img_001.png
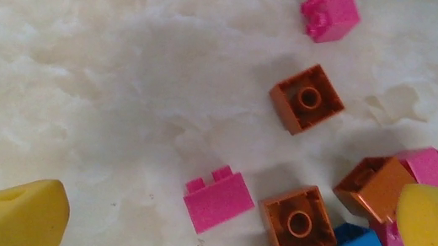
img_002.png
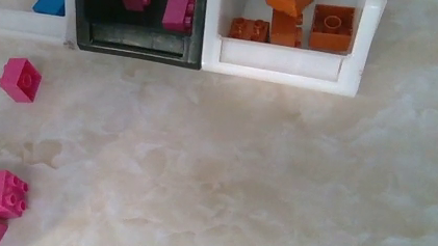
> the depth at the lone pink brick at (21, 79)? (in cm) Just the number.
38.4
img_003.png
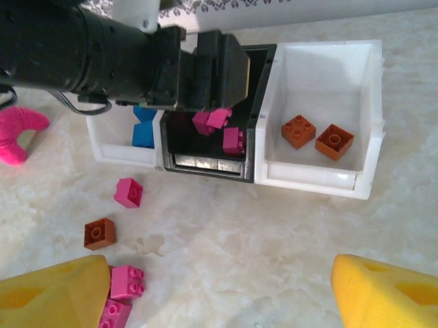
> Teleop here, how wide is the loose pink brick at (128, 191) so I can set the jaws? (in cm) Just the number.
3.5
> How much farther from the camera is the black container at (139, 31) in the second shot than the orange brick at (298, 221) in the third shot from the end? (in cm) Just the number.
17.1
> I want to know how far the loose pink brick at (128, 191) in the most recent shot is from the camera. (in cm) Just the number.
35.1
